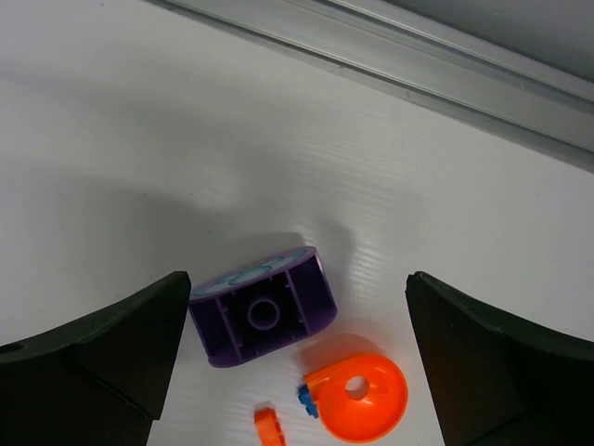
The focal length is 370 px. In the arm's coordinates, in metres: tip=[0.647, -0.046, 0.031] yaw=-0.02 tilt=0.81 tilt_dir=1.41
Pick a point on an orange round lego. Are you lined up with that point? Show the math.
Orange round lego: at (357, 395)
Going straight down, the gripper lands at: (294, 277)
Offset right in the picture ≈ 0.038 m
Offset up in the picture ≈ -0.072 m
Picture right, in the arm's axes = (cos(yaw), sin(yaw)) = (cos(-0.02), sin(-0.02)) = (1.000, -0.020)
Picture up, in the arm's axes = (-sin(yaw), cos(yaw)) = (0.020, 1.000)
Move = offset right × picture right + offset up × picture up = 0.038 × (1.000, -0.020) + (-0.072) × (0.020, 1.000) = (0.037, -0.073) m
Target = tip + move = (0.647, -0.046) + (0.037, -0.073) = (0.684, -0.119) m
Distance to move = √(0.037² + (-0.073)²) = 0.082 m
Lined up (within 0.02 m)? 0.082 ≥ 0.02, so no
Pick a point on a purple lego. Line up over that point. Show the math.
Purple lego: at (264, 311)
Going straight down, the gripper lands at: (294, 277)
Offset right in the picture ≈ -0.013 m
Offset up in the picture ≈ -0.014 m
Picture right, in the arm's axes = (cos(yaw), sin(yaw)) = (cos(-0.02), sin(-0.02)) = (1.000, -0.020)
Picture up, in the arm's axes = (-sin(yaw), cos(yaw)) = (0.020, 1.000)
Move = offset right × picture right + offset up × picture up = -0.013 × (1.000, -0.020) + (-0.014) × (0.020, 1.000) = (-0.013, -0.014) m
Target = tip + move = (0.647, -0.046) + (-0.013, -0.014) = (0.634, -0.060) m
Distance to move = √((-0.013)² + (-0.014)²) = 0.019 m
Lined up before moving (within 0.02 m)? 0.019 < 0.02, so yes
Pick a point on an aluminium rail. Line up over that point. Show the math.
Aluminium rail: at (418, 74)
Going straight down, the gripper lands at: (294, 277)
Offset right in the picture ≈ 0.072 m
Offset up in the picture ≈ 0.099 m
Picture right, in the arm's axes = (cos(yaw), sin(yaw)) = (cos(-0.02), sin(-0.02)) = (1.000, -0.020)
Picture up, in the arm's axes = (-sin(yaw), cos(yaw)) = (0.020, 1.000)
Move = offset right × picture right + offset up × picture up = 0.072 × (1.000, -0.020) + 0.099 × (0.020, 1.000) = (0.074, 0.098) m
Target = tip + move = (0.647, -0.046) + (0.074, 0.098) = (0.721, 0.052) m
Distance to move = √(0.074² + 0.098²) = 0.123 m
Lined up before moving (within 0.02 m)? 0.123 ≥ 0.02, so no
